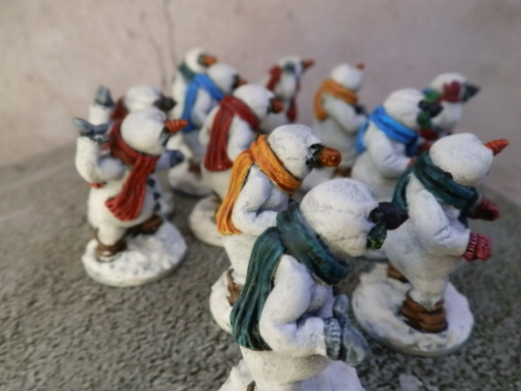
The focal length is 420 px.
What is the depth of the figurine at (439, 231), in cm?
9.1
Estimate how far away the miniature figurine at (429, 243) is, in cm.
9.1
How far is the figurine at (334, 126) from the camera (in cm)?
16.6
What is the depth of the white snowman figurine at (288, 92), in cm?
20.1
